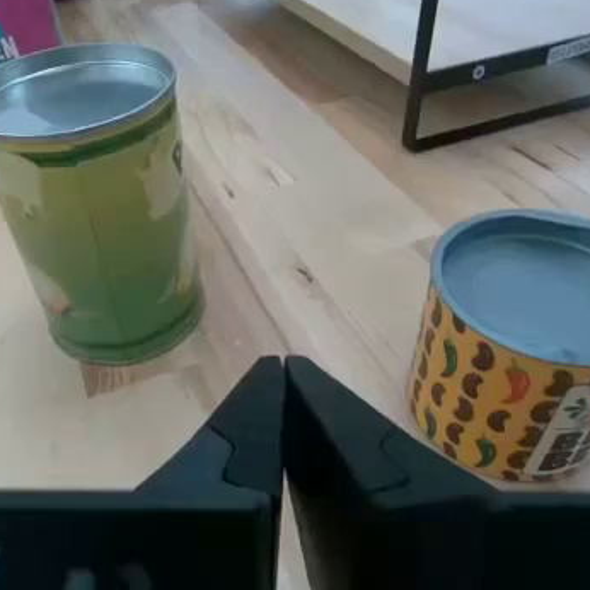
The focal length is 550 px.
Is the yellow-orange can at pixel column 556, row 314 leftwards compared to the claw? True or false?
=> false
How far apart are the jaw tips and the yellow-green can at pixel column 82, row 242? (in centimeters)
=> 10 cm
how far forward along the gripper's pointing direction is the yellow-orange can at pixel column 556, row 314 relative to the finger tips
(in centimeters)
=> 4 cm
